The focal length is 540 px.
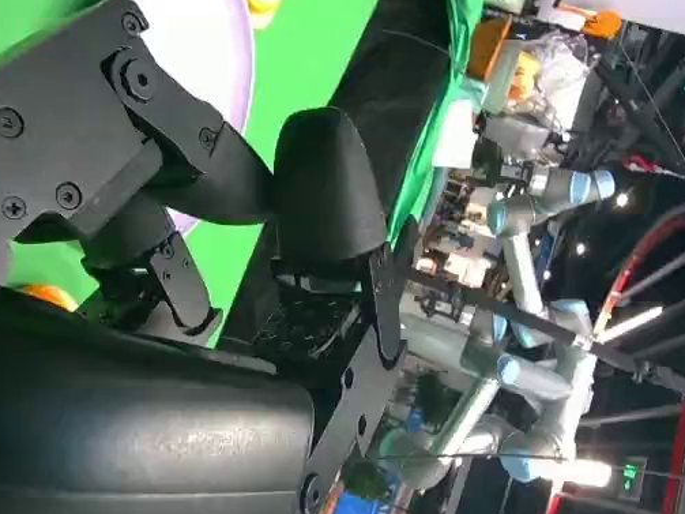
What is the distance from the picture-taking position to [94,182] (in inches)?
2.80

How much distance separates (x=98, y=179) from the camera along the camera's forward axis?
7.2cm

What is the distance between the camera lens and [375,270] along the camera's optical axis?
0.345 ft

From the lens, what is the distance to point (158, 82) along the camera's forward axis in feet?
0.265

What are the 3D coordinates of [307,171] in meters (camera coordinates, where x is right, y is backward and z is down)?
(-0.007, -0.101, -0.016)

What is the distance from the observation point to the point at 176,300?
0.109 metres

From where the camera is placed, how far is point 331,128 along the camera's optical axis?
0.099 metres

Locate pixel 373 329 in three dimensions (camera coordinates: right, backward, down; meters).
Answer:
(0.006, -0.106, 0.014)

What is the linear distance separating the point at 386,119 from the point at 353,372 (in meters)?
0.878

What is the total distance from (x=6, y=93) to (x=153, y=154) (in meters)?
0.024

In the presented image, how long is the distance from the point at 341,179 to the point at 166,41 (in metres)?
0.266

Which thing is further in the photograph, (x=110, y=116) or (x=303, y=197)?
(x=303, y=197)

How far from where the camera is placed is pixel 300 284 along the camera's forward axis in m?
0.110

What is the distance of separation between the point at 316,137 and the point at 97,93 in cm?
4.0

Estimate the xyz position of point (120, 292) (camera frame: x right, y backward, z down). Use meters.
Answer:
(-0.046, -0.108, 0.007)

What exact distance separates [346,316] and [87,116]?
0.058 metres

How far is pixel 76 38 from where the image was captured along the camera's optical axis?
0.070 meters

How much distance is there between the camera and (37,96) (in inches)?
2.51

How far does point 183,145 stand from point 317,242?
30 millimetres
